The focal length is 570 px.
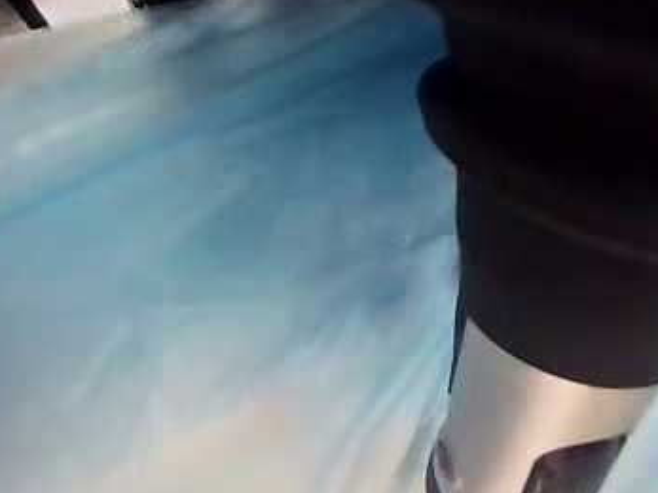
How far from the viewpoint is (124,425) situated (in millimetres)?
139

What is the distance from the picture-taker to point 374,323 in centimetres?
14.8

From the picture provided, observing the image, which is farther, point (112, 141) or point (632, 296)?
point (112, 141)

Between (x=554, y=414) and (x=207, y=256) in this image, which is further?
(x=207, y=256)

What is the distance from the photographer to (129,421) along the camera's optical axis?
0.458ft

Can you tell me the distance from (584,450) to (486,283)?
2.7 cm

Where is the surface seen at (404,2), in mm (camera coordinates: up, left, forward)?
(43, -13, 99)

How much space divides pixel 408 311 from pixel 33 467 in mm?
88

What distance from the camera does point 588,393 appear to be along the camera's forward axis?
0.197ft

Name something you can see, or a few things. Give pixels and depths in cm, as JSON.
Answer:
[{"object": "bag", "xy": [84, 321], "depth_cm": 13.2}]

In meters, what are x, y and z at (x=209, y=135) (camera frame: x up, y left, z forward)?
(0.023, 0.024, 0.120)

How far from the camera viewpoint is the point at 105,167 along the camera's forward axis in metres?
0.121

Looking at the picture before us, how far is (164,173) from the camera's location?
12.3 cm

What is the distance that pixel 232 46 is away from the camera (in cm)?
10.9

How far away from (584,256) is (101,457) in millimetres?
123

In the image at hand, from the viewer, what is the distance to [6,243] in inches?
4.95

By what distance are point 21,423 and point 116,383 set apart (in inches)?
0.72
